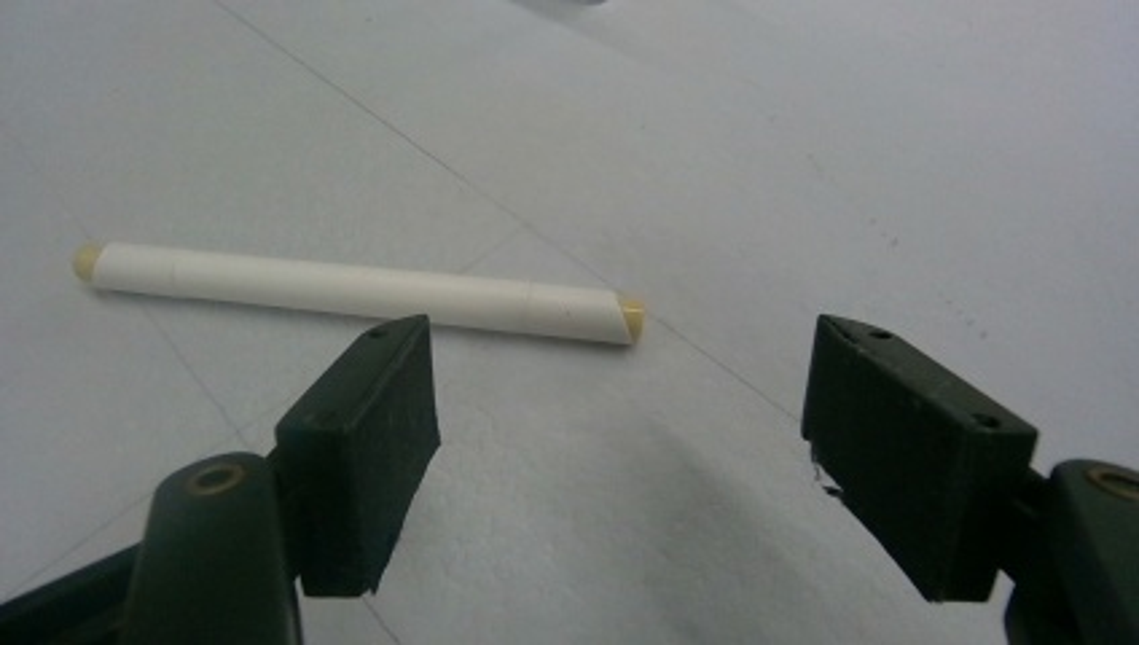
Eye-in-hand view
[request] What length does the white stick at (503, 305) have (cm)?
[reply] ~14.6 centimeters
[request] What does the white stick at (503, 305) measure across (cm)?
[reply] ~1.2 centimeters
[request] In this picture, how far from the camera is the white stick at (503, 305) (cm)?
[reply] ~14.5 centimeters
